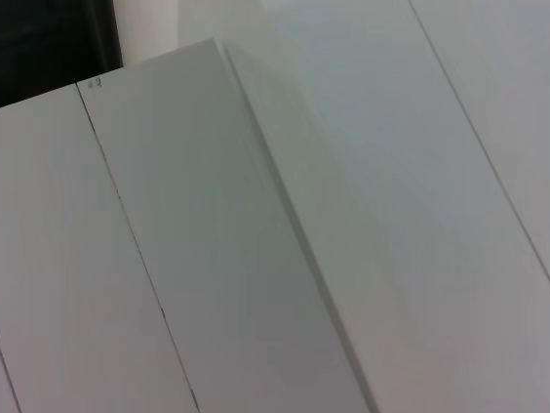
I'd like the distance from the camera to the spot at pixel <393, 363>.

120.6 cm.

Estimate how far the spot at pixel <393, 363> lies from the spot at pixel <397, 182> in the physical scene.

51.3 cm.

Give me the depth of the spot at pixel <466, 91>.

62.6 cm.

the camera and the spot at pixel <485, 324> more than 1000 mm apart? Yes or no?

No.

